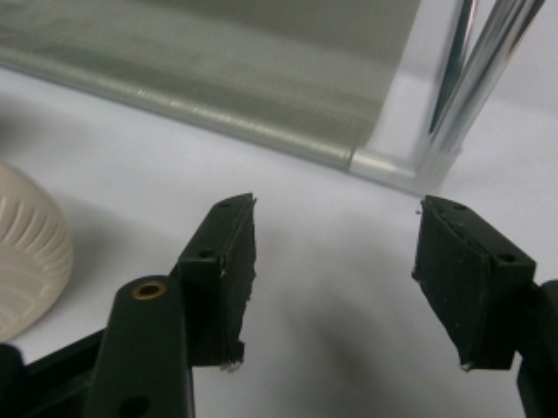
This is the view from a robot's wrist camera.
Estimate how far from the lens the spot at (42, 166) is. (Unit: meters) 0.157 meters.
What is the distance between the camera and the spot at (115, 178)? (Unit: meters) 0.153 meters.
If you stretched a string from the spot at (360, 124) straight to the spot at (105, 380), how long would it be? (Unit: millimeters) 141 millimeters.
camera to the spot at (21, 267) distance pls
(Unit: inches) 3.9 inches.
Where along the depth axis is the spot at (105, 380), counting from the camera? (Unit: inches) 1.9 inches.
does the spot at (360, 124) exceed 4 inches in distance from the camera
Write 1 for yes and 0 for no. 1
